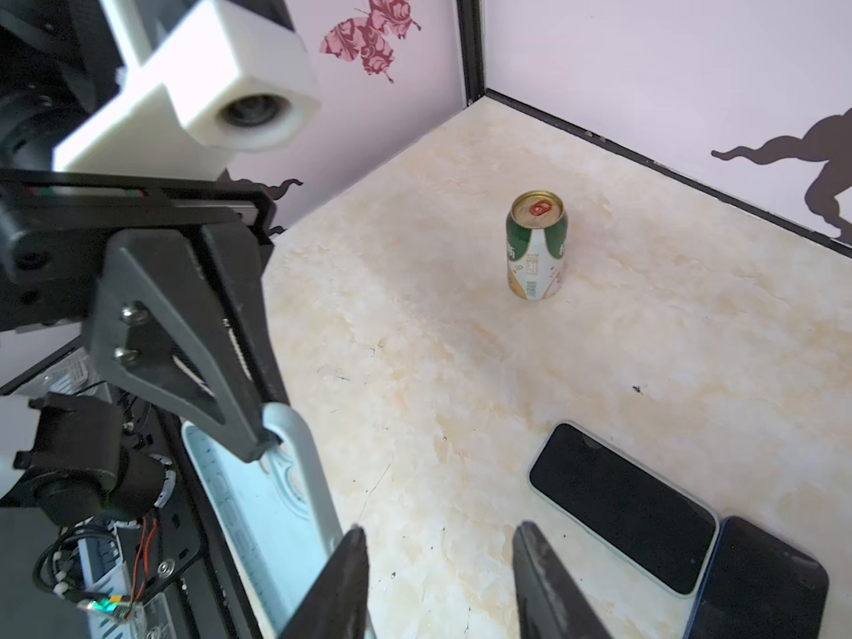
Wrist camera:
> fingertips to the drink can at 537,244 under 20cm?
Nope
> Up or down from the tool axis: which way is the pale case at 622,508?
Down
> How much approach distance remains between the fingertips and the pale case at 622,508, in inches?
7.0in
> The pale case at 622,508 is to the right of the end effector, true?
Yep
